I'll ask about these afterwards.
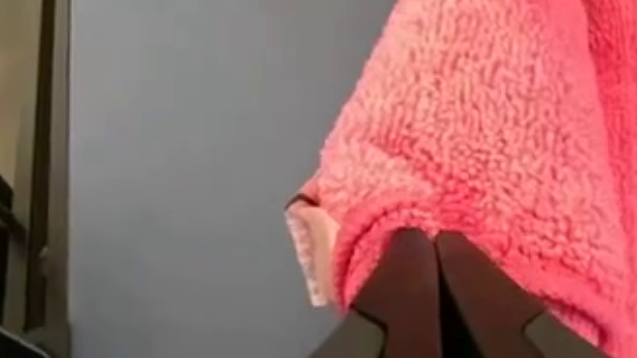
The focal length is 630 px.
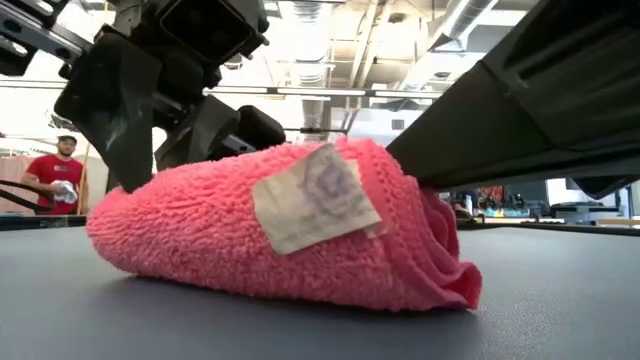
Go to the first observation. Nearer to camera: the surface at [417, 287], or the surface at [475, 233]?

The surface at [417, 287]

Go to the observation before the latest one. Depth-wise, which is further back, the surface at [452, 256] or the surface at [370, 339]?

The surface at [452, 256]

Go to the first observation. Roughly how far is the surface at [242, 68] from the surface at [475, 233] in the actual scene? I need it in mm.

188 millimetres

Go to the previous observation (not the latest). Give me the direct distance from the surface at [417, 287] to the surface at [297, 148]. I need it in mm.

169 millimetres

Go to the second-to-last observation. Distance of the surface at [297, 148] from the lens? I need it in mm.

247 millimetres

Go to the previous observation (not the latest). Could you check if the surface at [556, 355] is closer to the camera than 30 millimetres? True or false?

False

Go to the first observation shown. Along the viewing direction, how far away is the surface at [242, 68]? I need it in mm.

288 millimetres

